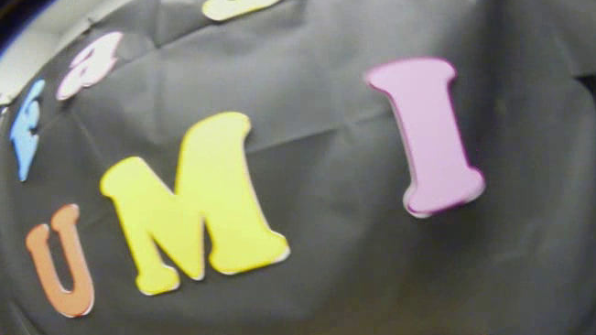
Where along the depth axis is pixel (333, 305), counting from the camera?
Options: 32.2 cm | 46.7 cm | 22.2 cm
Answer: 46.7 cm
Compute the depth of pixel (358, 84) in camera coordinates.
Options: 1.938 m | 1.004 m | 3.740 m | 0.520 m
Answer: 0.520 m
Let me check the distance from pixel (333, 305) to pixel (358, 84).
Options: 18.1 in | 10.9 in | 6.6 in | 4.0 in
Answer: 18.1 in
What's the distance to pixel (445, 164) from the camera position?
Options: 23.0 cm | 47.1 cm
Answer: 47.1 cm
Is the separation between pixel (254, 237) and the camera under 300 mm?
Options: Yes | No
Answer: No
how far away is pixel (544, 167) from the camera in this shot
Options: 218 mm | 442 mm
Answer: 442 mm
